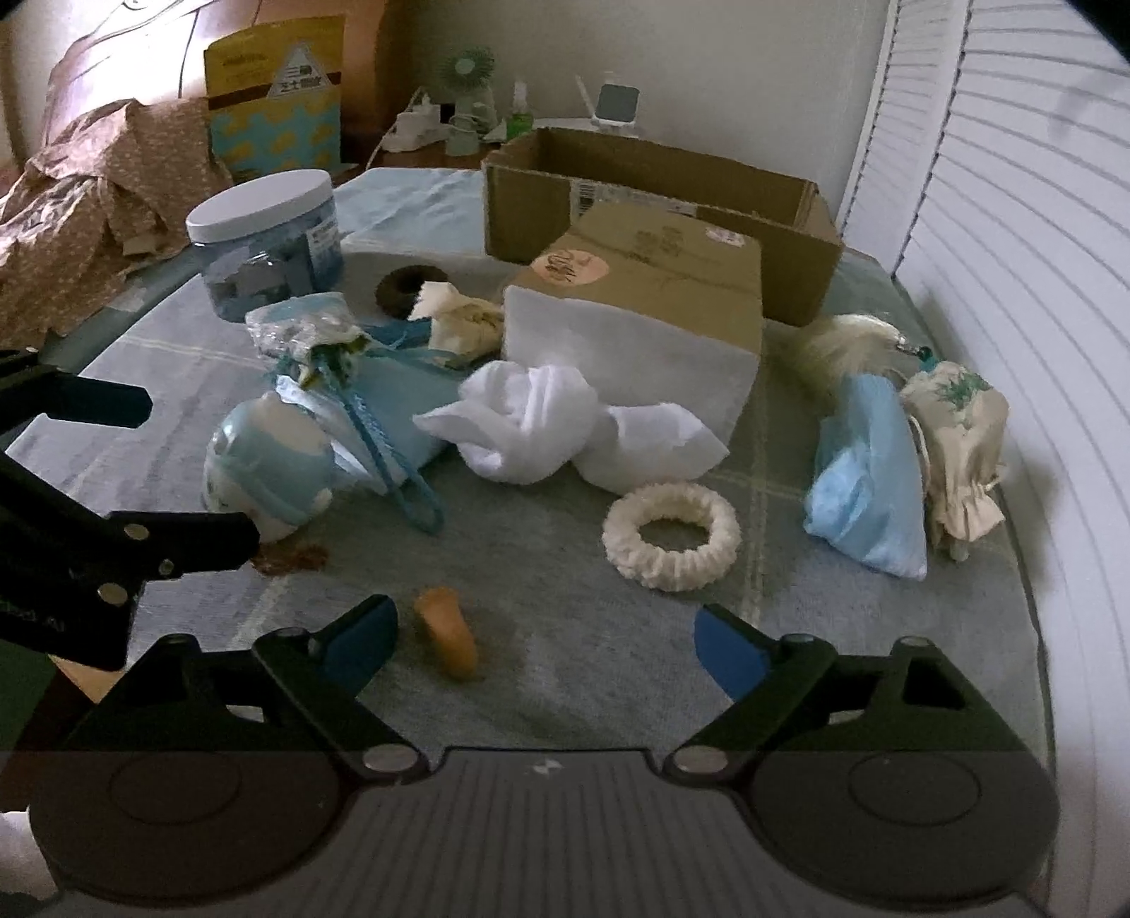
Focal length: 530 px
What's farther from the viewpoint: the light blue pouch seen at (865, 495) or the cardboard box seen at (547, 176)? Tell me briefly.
The cardboard box, I'd say.
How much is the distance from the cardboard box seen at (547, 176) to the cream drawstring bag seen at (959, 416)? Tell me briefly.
They're about 0.256 m apart.
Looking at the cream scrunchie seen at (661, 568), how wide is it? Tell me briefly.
About 0.048 m.
